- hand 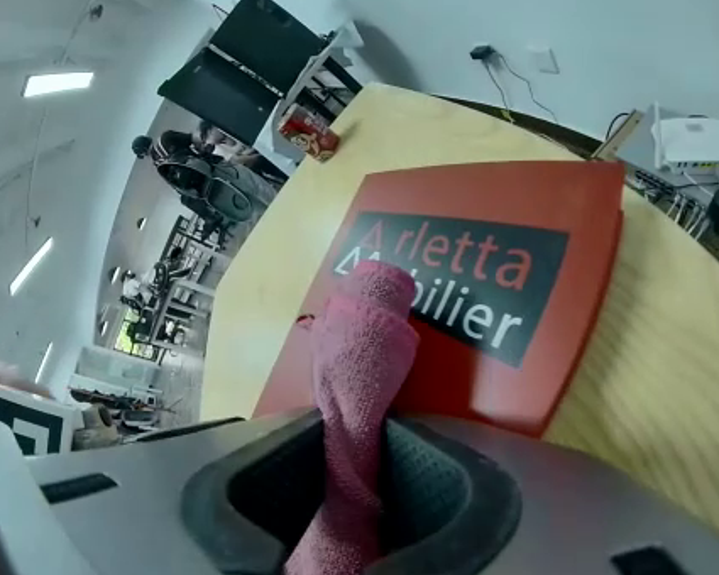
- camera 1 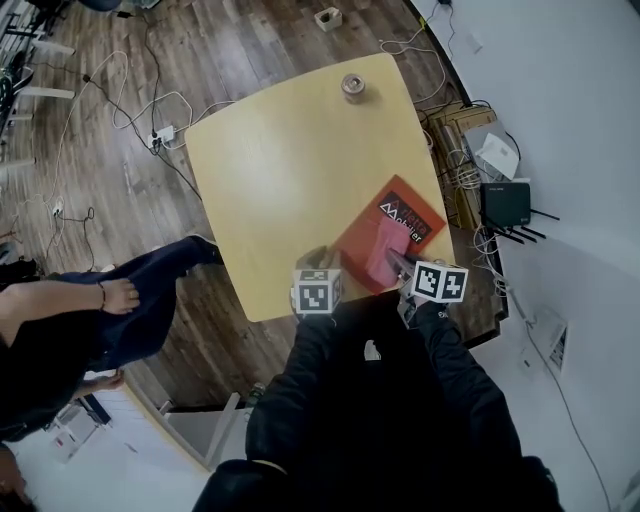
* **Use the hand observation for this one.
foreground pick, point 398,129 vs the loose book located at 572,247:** the loose book located at 572,247
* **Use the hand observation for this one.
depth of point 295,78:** 105.4cm
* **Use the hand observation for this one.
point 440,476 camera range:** 6.4cm
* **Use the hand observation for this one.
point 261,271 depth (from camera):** 39.6cm
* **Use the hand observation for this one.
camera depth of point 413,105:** 24.8cm
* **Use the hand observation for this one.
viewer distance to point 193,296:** 399.7cm
